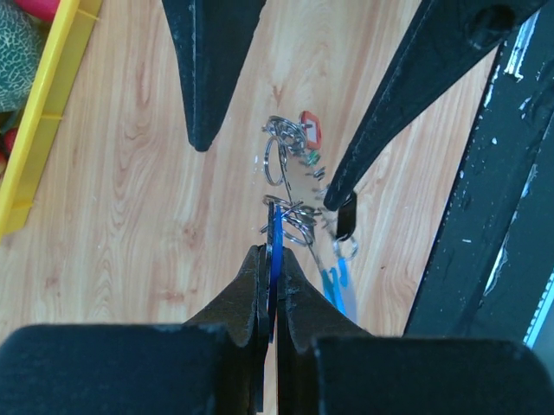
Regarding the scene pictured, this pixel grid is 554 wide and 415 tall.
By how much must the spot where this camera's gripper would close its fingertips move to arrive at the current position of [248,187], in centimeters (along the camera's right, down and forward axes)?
(-3.1, -4.2, 28.5)

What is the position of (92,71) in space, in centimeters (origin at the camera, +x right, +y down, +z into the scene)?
(-22.0, -16.2, 44.4)

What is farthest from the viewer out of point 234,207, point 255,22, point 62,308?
point 62,308

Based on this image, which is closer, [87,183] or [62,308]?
[87,183]

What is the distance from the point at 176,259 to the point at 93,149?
0.562ft

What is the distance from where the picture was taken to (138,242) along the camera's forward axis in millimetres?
476

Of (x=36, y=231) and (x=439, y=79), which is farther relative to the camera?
(x=36, y=231)

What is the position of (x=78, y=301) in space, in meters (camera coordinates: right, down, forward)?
(-0.274, 0.130, 0.511)

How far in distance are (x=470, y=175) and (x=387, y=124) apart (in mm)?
327

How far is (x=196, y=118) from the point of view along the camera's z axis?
13.3cm

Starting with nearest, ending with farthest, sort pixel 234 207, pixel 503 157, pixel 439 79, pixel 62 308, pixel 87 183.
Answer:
pixel 439 79 < pixel 503 157 < pixel 234 207 < pixel 87 183 < pixel 62 308

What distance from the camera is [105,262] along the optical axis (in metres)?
0.491

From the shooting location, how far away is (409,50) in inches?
3.51

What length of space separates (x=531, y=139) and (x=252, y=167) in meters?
0.287

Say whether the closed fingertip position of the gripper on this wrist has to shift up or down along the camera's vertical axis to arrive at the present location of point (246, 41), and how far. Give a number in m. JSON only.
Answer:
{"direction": "up", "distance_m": 0.081}

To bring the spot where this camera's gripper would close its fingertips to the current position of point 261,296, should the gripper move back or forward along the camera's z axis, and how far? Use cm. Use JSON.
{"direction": "back", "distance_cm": 5.6}

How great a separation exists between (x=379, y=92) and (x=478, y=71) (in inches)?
13.09

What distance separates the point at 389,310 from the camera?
43.0 cm

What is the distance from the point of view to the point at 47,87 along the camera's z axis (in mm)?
397

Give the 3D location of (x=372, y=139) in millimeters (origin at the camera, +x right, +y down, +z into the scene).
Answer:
(28, -20, 110)

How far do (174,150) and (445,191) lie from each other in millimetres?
307

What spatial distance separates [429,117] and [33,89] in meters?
0.416

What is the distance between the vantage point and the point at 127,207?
1.538 ft

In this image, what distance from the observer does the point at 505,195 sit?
380 millimetres

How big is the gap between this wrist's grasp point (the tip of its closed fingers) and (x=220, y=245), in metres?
0.314

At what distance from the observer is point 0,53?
358 millimetres

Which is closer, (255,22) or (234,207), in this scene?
(255,22)
